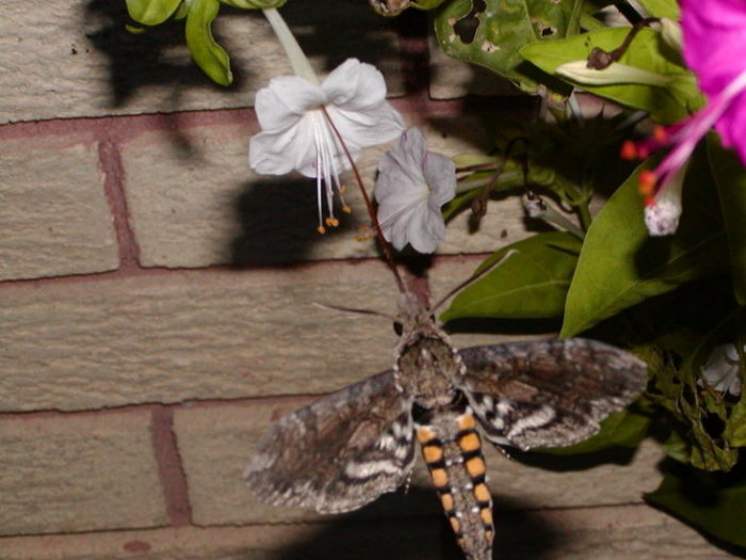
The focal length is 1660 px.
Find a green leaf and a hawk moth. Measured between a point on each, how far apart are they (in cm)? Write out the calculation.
Green leaf: pixel (642, 254), depth ~ 41.6 cm
Hawk moth: pixel (440, 422), depth ~ 40.0 cm
Difference in the image plane ~ 6.5 cm
Depth difference = 41.6 - 40.0 = 1.6 cm
Straight-line distance = sqrt(difference in the image plane**2 + depth difference**2) = sqrt(6.5**2 + 1.6**2) = 6.7 cm
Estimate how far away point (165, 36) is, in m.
0.518
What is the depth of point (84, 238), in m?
0.569
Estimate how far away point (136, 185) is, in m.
0.556
